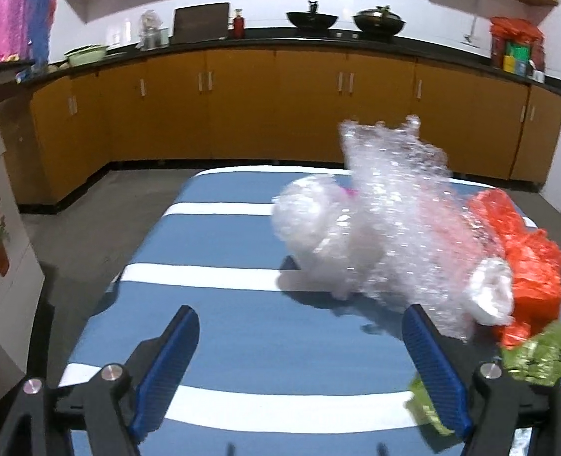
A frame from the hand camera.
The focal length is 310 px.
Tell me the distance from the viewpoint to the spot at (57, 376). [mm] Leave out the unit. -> 641
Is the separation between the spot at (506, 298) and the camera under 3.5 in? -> no
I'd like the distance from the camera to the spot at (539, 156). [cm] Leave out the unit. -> 147.4
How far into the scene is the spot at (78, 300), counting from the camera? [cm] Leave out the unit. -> 90.7
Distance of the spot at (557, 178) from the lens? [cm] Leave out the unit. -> 141.6
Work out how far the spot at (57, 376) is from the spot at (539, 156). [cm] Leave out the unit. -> 270.0
